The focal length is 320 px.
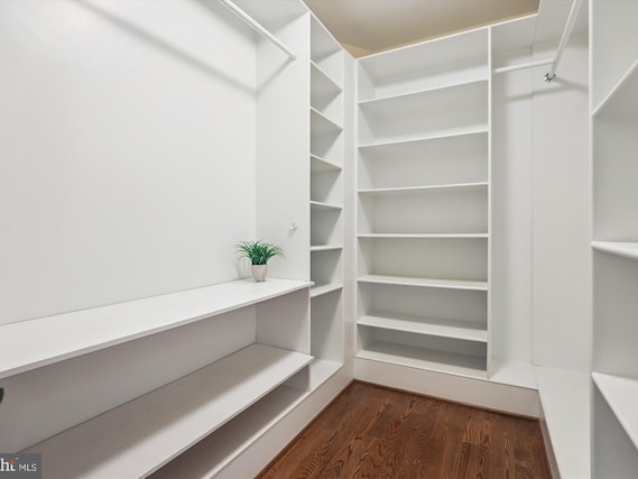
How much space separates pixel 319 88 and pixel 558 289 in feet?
7.17

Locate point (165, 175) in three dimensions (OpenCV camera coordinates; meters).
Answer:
(-0.73, -0.30, 1.52)

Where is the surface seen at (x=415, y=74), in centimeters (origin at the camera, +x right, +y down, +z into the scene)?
(79, -134, 259)

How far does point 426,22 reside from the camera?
2433 millimetres

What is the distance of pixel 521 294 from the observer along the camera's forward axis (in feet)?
7.56

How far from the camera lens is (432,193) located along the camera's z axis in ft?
8.27

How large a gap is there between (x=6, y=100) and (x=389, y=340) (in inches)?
106

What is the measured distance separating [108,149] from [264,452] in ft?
4.93

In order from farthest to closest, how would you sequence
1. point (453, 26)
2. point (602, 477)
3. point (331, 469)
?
point (453, 26), point (331, 469), point (602, 477)

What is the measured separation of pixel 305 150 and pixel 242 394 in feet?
4.30

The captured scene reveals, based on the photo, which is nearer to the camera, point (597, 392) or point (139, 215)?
point (597, 392)

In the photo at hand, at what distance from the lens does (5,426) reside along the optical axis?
3.33 ft

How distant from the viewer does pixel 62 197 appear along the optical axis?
1160mm

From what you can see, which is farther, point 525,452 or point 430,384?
point 430,384

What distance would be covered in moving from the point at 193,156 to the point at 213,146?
6.2 inches

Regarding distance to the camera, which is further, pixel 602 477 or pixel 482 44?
pixel 482 44

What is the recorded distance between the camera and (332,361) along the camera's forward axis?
2284 mm

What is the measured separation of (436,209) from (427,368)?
3.93 ft

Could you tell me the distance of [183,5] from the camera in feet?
5.27

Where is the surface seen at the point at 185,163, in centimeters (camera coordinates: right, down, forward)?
(-67, -38, 161)

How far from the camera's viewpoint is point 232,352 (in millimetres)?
1890

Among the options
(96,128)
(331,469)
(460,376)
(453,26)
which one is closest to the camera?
(96,128)

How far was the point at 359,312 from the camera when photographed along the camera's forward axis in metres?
2.51
